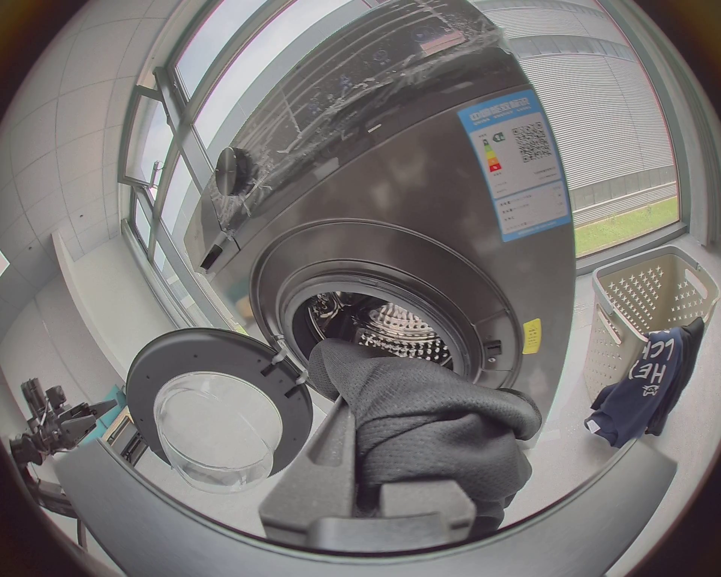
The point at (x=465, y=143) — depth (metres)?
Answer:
0.112
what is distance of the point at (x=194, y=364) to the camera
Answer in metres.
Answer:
0.288
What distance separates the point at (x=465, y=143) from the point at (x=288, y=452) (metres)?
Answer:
0.649
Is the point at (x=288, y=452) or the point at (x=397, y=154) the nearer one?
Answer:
point at (x=397, y=154)
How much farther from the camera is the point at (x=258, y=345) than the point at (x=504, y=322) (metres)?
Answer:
0.181
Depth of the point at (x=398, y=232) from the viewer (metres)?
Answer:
0.173
